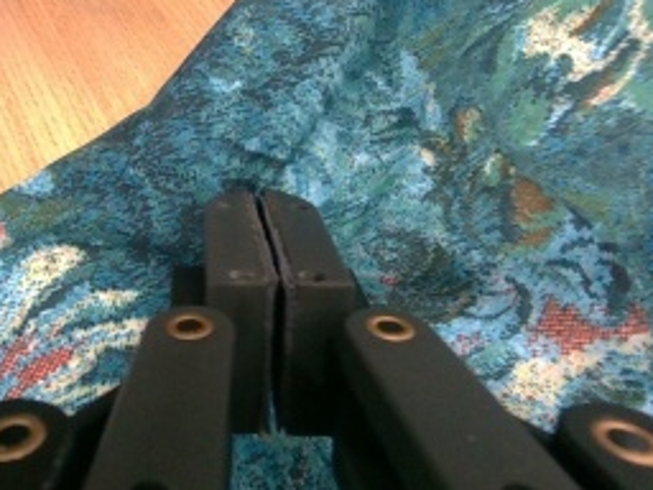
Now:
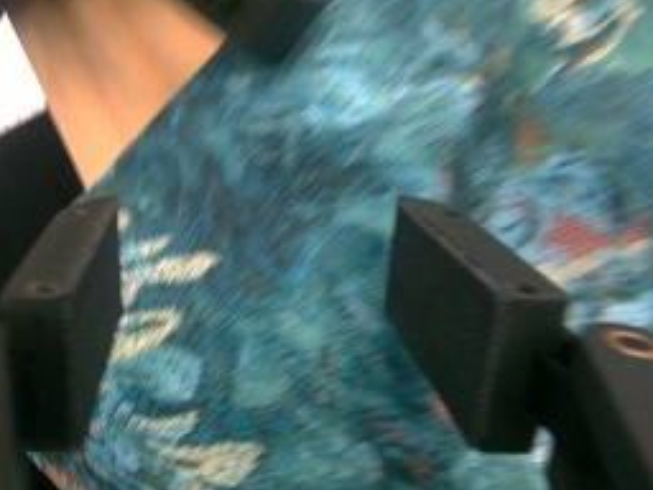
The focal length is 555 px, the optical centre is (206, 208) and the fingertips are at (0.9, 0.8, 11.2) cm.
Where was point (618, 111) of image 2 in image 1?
[630, 172]
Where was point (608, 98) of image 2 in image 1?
[618, 152]
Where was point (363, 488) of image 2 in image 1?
out of view
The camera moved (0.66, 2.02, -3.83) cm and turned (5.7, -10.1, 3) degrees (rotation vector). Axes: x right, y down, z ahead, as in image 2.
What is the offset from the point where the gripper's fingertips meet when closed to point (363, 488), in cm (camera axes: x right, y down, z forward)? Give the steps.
Match in image 1: out of view, so can't triangulate
Depth: about 10.7 cm
Right of the camera = (x - centre x) * depth / focal length = (363 - 206) * 10.7 / 555 = 3.0 cm
Down from the camera = (y - centre y) * depth / focal length = (488 - 208) * 10.7 / 555 = 5.4 cm
From the fingertips = (right, down, depth) - fingertips = (3.0, 5.4, 10.7) - (0.9, 0.8, 11.2) = (2.1, 4.6, -0.5) cm
Between the fingers? no
